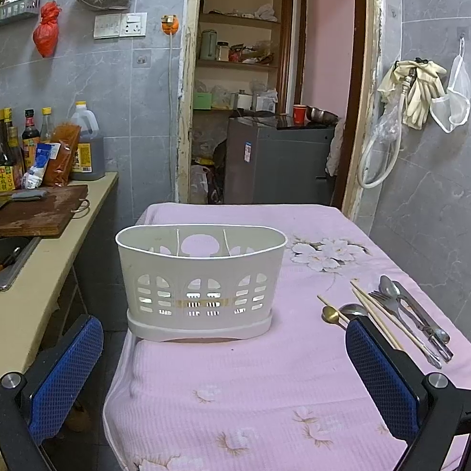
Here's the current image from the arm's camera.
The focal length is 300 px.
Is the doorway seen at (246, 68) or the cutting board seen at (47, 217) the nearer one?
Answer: The cutting board.
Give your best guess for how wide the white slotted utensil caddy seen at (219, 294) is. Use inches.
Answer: 6.8 inches.
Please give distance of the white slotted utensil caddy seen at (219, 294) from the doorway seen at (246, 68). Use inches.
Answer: 88.1 inches.
